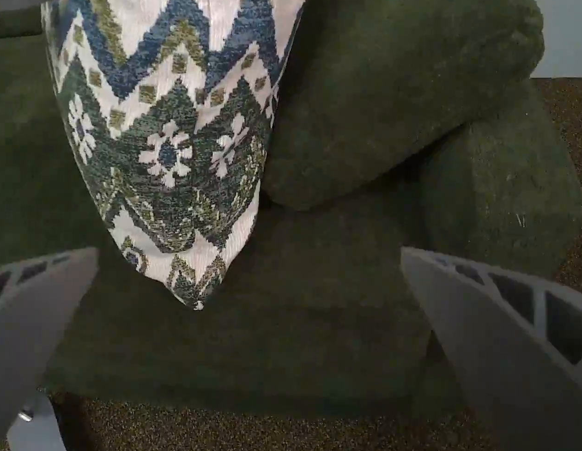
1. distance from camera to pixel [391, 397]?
about 671 millimetres
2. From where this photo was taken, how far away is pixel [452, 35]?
about 317 millimetres
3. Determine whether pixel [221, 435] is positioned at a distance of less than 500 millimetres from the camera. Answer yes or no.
no
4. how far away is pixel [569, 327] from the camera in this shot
about 79 millimetres
